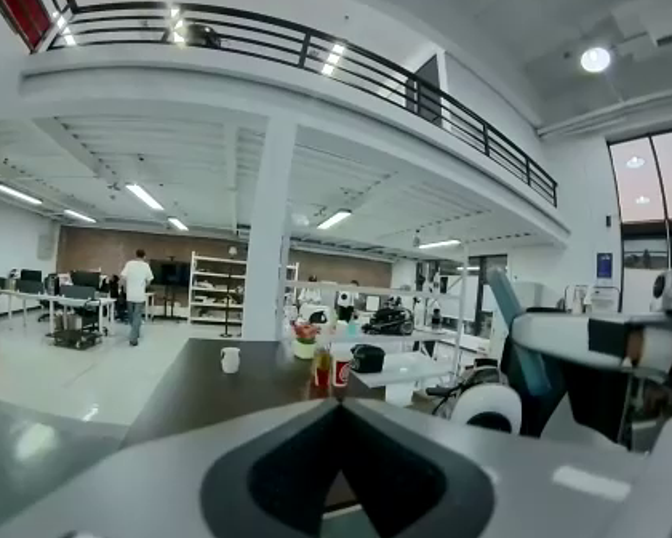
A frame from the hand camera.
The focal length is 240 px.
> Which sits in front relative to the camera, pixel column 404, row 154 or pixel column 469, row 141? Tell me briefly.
Pixel column 404, row 154, it seems.
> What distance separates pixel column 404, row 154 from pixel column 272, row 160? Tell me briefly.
My estimate is 1.13 m.
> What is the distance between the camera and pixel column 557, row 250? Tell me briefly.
I'd estimate 3.86 m.
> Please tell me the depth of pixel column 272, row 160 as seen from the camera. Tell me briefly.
Around 1.56 m.
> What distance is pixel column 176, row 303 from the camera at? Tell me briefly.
It's roughly 5.36 m from the lens.
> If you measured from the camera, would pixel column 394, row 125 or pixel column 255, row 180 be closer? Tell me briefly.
Should be pixel column 394, row 125.
